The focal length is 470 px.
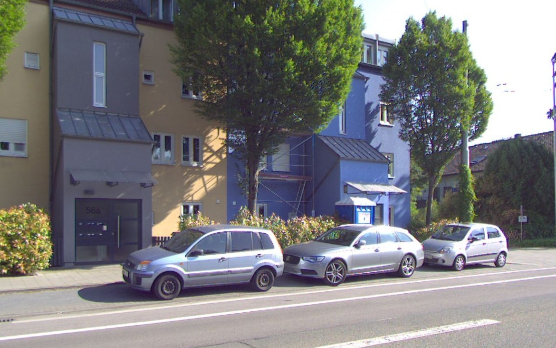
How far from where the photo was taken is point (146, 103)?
18.6m

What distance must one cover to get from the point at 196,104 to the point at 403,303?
38.3 feet

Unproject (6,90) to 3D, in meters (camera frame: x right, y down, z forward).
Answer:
(-9.39, -2.79, 15.78)

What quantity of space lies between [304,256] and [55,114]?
30.7 feet

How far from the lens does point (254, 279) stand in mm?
11411

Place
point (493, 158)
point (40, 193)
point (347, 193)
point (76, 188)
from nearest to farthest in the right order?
point (76, 188)
point (40, 193)
point (347, 193)
point (493, 158)

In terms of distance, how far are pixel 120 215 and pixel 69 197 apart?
67.9 inches

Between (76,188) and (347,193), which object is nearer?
(76,188)

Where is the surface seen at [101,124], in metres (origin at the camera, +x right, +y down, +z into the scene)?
(-6.00, -1.59, 15.59)

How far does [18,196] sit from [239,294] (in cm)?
1001

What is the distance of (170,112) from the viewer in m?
19.1

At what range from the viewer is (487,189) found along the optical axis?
32536 mm

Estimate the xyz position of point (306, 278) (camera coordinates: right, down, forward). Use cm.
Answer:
(77, 274, 1273)

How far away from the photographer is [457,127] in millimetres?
24226

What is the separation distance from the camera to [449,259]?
52.1 feet

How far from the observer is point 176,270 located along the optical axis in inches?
400

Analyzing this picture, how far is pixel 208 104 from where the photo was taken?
1669 centimetres

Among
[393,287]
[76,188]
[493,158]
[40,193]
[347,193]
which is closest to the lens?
[393,287]

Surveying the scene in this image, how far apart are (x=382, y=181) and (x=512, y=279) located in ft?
34.9

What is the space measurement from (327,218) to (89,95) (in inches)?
383

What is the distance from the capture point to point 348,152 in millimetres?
20892

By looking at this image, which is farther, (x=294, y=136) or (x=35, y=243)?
(x=294, y=136)
